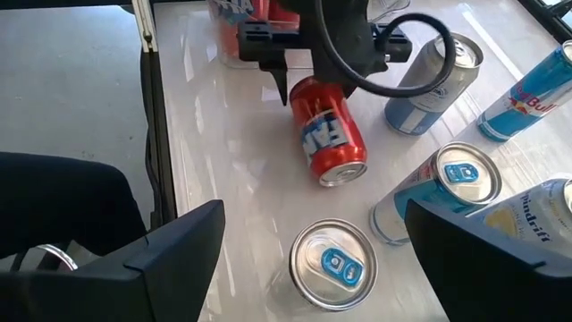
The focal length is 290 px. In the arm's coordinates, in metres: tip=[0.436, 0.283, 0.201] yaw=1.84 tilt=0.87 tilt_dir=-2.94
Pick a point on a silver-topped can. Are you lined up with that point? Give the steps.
Silver-topped can: at (333, 262)
Where the gripper would land if lowered vertically: (298, 250)
Gap right in the picture ≈ 0.021 m
Gap up in the picture ≈ -0.006 m
Picture right, in the arm's axes = (cos(yaw), sin(yaw)) = (cos(1.84), sin(1.84)) = (-0.266, 0.964)
Picture up, in the arm's axes = (-sin(yaw), cos(yaw)) = (-0.964, -0.266)
Move = gap right × picture right + gap up × picture up = 0.021 × (-0.266, 0.964) + (-0.006) × (-0.964, -0.266) = (0.000, 0.022) m
Goal = tip + move = (0.436, 0.283) + (0.000, 0.022) = (0.436, 0.305) m
Distance to move = √(0.000² + 0.022²) = 0.022 m
Lined up (within 0.02 m)? 0.022 ≥ 0.02, so no
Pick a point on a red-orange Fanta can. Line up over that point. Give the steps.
Red-orange Fanta can: at (328, 141)
Where the gripper would land if lowered vertically: (298, 250)
Gap right in the picture ≈ 0.038 m
Gap up in the picture ≈ 0.118 m
Picture right, in the arm's axes = (cos(yaw), sin(yaw)) = (cos(1.84), sin(1.84)) = (-0.266, 0.964)
Picture up, in the arm's axes = (-sin(yaw), cos(yaw)) = (-0.964, -0.266)
Move = gap right × picture right + gap up × picture up = 0.038 × (-0.266, 0.964) + 0.118 × (-0.964, -0.266) = (-0.124, 0.005) m
Goal = tip + move = (0.436, 0.283) + (-0.124, 0.005) = (0.312, 0.288) m
Distance to move = √((-0.124)² + 0.005²) = 0.124 m
Lined up already (within 0.02 m)? 0.124 ≥ 0.02, so no
